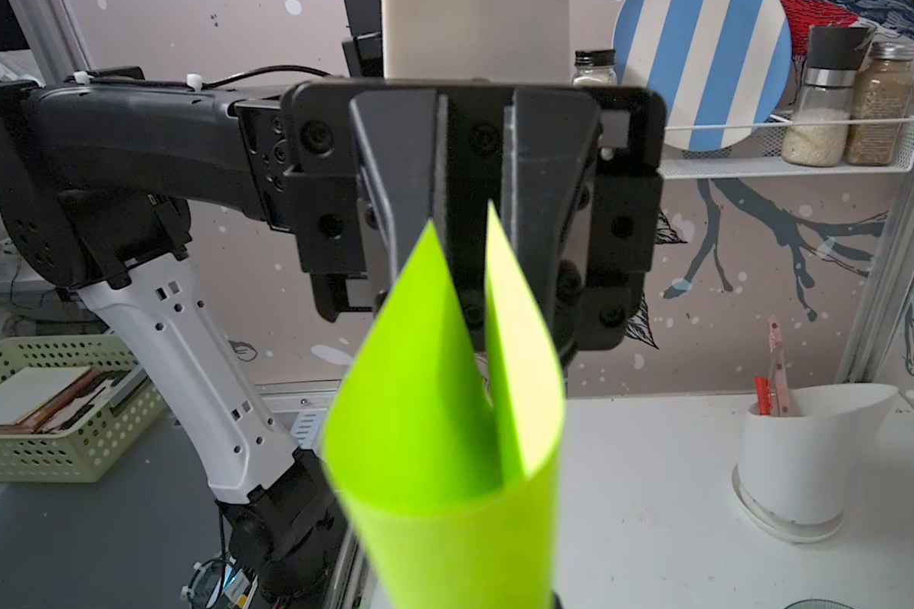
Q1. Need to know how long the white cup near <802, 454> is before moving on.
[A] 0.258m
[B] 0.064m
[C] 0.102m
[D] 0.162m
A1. D

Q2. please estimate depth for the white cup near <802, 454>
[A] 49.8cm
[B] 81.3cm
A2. A

